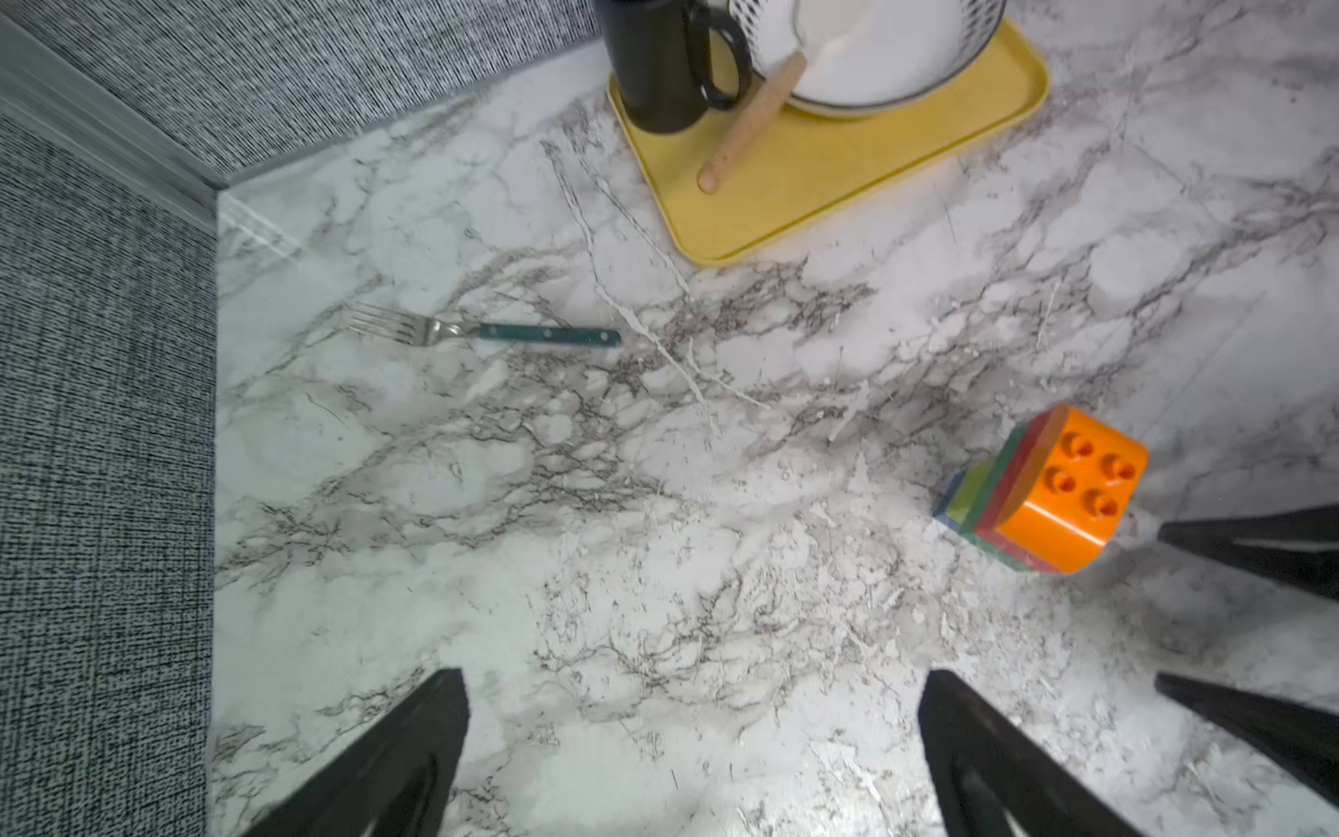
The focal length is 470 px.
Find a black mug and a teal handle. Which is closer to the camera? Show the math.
Black mug: pixel (657, 33), depth ≈ 31.7 cm
Teal handle: pixel (490, 329), depth ≈ 36.1 cm
Compare the depths: 31.7 < 36.1
Closer to the camera: black mug
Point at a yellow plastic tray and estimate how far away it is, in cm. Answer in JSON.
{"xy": [820, 161], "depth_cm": 36.3}
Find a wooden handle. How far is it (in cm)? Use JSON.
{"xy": [760, 111], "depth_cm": 31.8}
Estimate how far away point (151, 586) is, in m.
0.36
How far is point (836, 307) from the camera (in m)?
0.34
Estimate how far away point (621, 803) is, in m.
0.28
